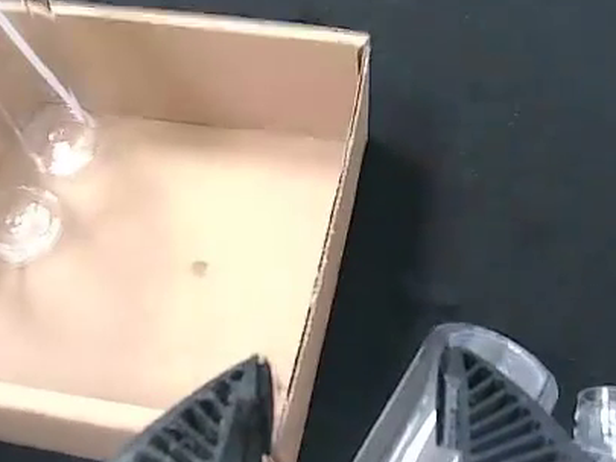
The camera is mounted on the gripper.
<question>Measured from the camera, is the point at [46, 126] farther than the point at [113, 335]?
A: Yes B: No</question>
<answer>A: Yes</answer>
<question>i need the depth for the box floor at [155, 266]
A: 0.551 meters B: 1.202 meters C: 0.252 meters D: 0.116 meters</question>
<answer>C: 0.252 meters</answer>
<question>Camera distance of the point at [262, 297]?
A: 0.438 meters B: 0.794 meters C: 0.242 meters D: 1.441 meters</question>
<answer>C: 0.242 meters</answer>
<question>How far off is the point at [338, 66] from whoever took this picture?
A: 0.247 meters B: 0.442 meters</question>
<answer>A: 0.247 meters</answer>
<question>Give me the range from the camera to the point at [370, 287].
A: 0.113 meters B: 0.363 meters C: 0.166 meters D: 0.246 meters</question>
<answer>D: 0.246 meters</answer>
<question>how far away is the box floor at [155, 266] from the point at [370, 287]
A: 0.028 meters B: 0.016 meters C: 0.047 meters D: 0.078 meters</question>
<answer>D: 0.078 meters</answer>
